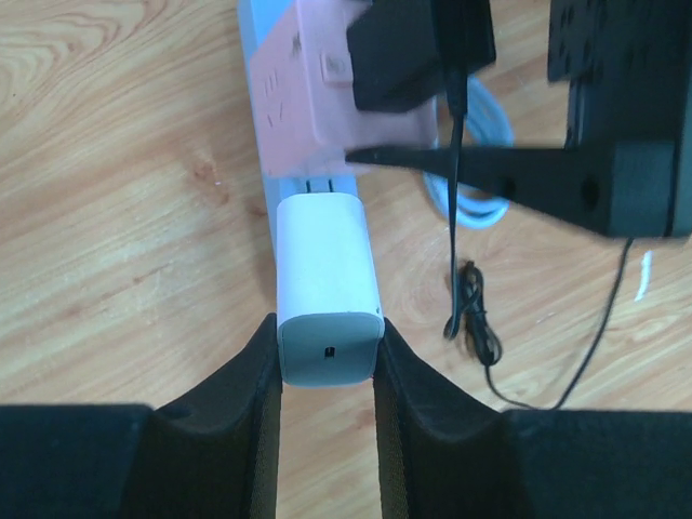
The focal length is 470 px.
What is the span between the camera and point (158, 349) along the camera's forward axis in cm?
26.0

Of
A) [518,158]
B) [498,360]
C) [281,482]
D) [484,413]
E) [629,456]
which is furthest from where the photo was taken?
[498,360]

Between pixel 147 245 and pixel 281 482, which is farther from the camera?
pixel 147 245

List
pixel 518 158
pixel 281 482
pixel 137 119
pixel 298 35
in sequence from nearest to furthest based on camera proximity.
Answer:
pixel 281 482 → pixel 518 158 → pixel 298 35 → pixel 137 119

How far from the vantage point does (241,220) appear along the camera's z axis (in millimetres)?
266

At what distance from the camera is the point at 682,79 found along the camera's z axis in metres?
0.093

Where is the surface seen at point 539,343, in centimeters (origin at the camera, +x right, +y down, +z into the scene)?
(12.6, 5.5, 30.6)

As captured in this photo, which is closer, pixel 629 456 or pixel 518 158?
pixel 629 456

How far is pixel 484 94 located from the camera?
0.270 meters

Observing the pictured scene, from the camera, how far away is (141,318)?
25.8 centimetres

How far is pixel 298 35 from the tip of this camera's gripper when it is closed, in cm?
10.8

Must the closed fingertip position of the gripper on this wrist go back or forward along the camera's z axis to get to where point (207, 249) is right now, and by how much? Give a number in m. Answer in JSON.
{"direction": "forward", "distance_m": 0.114}

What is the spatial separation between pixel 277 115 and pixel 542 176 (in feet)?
0.395

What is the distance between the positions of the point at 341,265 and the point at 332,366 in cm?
2.8

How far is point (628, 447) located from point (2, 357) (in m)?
0.297

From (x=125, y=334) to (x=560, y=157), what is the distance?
0.235 metres

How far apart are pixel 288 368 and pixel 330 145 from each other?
0.330 ft

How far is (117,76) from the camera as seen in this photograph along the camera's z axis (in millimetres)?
249

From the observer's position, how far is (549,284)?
12.02 inches

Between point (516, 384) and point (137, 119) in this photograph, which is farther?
point (516, 384)

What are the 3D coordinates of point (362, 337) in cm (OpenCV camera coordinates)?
(0.4, 2.0, 11.8)

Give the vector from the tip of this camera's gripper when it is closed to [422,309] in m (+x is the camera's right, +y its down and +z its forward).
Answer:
(0.051, 0.011, 0.140)

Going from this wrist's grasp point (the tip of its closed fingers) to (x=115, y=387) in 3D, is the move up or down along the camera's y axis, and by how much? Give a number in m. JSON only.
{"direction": "down", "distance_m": 0.052}

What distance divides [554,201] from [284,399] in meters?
0.082

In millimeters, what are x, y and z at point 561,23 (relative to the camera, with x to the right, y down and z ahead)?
(74, -81, 161)

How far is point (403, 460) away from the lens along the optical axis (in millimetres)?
67

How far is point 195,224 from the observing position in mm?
261
